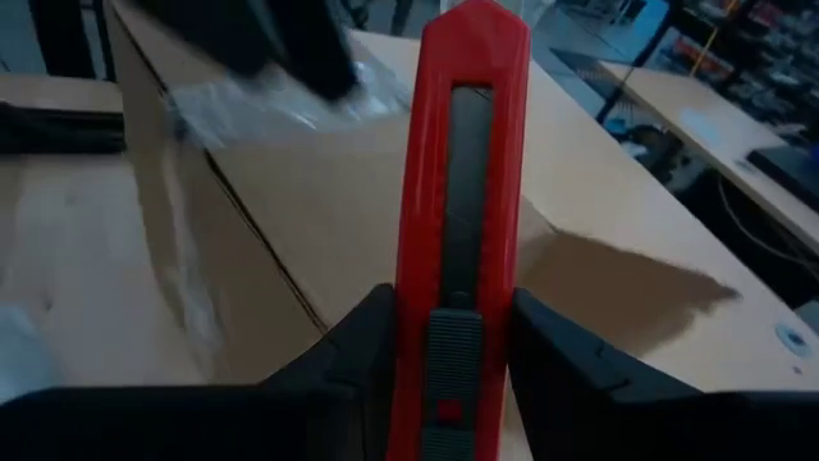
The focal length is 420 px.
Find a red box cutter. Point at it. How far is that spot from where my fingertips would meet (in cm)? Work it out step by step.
Where the fingertips would meet: at (453, 302), depth ≈ 10.9 cm
Red box cutter: at (465, 151), depth ≈ 9.4 cm
Ahead = object depth − fingertip depth = 9.4 − 10.9 = -1.5 cm
Right of the fingertips ≈ 0.1 cm
Down from the fingertips ≈ -3.7 cm
Distance = √(ahead² + right² + down²) = √((-1.5)² + 0.1² + (-3.7)²) = 4.0 cm
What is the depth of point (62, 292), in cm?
43.6
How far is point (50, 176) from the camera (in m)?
0.530
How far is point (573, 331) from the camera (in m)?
0.079
